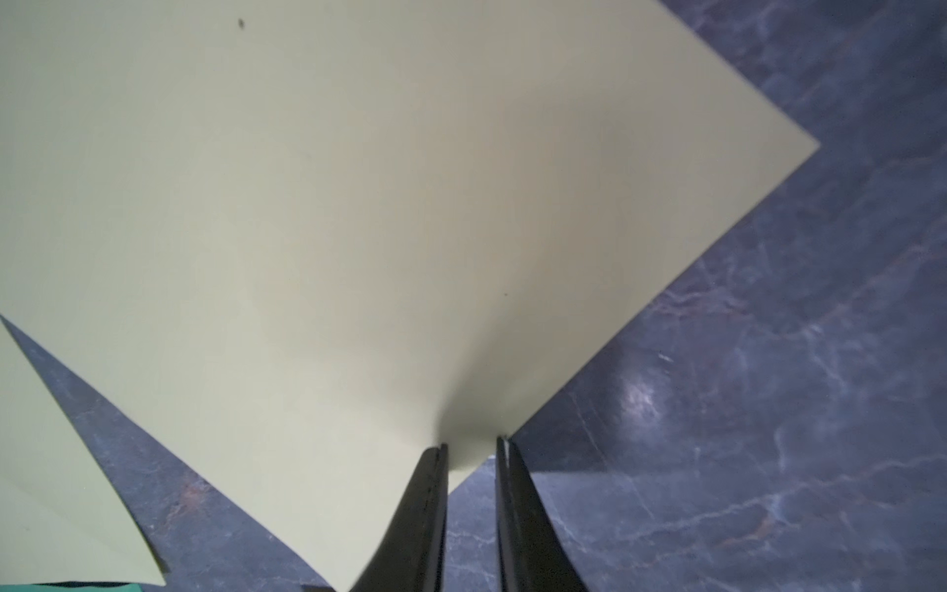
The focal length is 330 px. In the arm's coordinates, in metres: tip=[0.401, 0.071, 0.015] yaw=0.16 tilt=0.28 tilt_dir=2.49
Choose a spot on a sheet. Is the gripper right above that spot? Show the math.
Sheet: pixel (343, 216)
Going straight down, the gripper lands at: (472, 459)
Gap right in the picture ≈ -0.034 m
Gap up in the picture ≈ 0.068 m
Picture right, in the arm's axes = (cos(yaw), sin(yaw)) = (cos(0.16), sin(0.16)) = (0.987, 0.159)
Picture up, in the arm's axes = (-sin(yaw), cos(yaw)) = (-0.159, 0.987)
Move = gap right * picture right + gap up * picture up = -0.034 * (0.987, 0.159) + 0.068 * (-0.159, 0.987) = (-0.044, 0.062) m
Target = tip + move = (0.401, 0.071) + (-0.044, 0.062) = (0.357, 0.133) m
Length of the move = sqrt((-0.044)^2 + 0.062^2) = 0.076 m
Lined up (within 0.02 m)? 0.076 >= 0.02, so no
